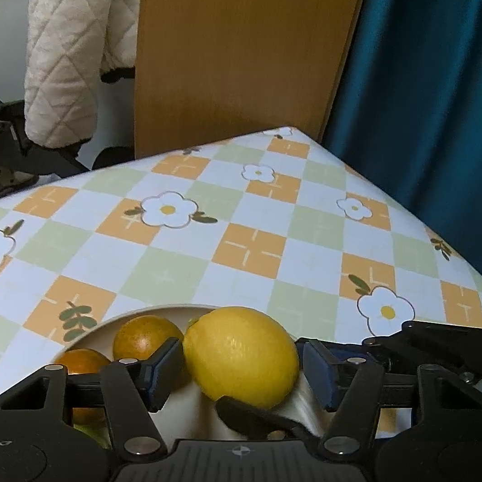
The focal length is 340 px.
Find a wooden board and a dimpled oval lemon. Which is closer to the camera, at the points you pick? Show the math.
Wooden board: pixel (243, 43), depth ≈ 41.2 cm
Dimpled oval lemon: pixel (241, 355), depth ≈ 14.6 cm
Depths: 14.6 < 41.2
Answer: dimpled oval lemon
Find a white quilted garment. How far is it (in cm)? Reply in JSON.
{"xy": [84, 2], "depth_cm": 40.8}
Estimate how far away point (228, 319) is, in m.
0.157
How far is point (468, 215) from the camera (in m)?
0.401
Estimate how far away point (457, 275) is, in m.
0.317
